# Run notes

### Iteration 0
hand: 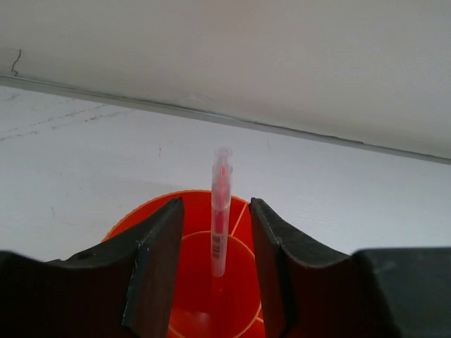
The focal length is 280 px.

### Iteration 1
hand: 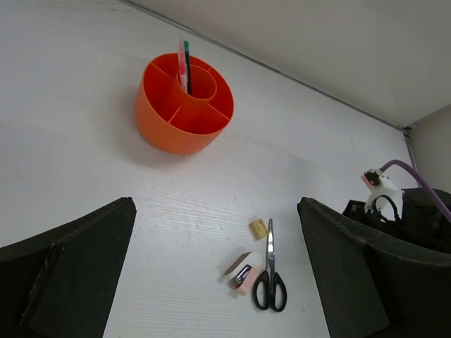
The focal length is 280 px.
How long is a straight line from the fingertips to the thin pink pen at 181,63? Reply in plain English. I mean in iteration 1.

About 28.9 centimetres.

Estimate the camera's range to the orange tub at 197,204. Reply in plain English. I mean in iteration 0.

It's 21.3 centimetres away.

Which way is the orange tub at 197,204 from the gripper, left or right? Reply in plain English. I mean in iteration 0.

left

